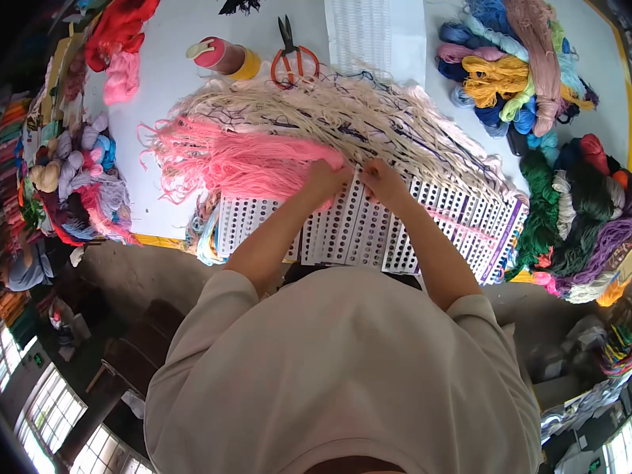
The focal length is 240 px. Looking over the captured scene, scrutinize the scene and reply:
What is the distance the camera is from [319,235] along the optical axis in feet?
1.760

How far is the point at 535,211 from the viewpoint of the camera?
449 mm

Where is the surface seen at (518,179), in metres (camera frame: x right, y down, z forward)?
(0.522, -0.159, 0.452)

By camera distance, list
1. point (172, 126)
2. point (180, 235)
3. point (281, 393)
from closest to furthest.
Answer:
1. point (281, 393)
2. point (172, 126)
3. point (180, 235)

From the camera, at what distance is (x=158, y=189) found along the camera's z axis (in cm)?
66.3

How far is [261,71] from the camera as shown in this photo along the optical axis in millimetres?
469

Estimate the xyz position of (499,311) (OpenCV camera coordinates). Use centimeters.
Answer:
(143.0, 57.2, 143.0)

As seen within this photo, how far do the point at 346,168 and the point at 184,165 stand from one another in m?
0.465

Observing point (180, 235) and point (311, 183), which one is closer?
point (311, 183)

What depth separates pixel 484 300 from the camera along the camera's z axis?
0.910ft

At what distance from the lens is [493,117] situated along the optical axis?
0.379 m

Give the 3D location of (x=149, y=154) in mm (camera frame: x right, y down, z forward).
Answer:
(-543, -270, 615)

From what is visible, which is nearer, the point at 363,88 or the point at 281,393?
the point at 281,393

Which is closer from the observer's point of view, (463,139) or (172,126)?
(463,139)

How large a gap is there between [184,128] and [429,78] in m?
0.619

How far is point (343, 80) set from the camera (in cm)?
44.1

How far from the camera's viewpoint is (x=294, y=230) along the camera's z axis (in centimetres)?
41.4

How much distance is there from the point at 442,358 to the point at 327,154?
0.413 m

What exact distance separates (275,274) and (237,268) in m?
0.063

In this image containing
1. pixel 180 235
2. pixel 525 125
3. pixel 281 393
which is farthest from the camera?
pixel 180 235

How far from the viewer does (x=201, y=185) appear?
0.632 meters

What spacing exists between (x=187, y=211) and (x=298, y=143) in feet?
1.387

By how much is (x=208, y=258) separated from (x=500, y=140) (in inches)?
33.41
